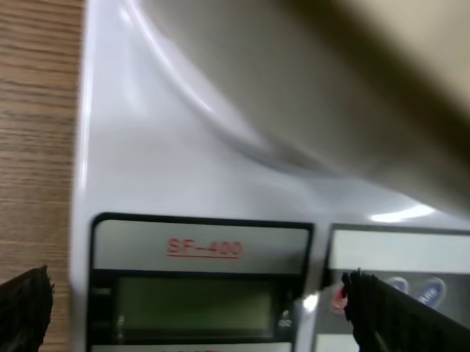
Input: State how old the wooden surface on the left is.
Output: Can't tell from the photo.
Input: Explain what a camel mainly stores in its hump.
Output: A camel mainly stores fat in its hump.
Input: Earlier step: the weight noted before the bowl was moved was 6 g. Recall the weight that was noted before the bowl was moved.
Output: 6 g
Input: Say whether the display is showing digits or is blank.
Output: It is blank.
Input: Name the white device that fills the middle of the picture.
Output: A digital kitchen scale.
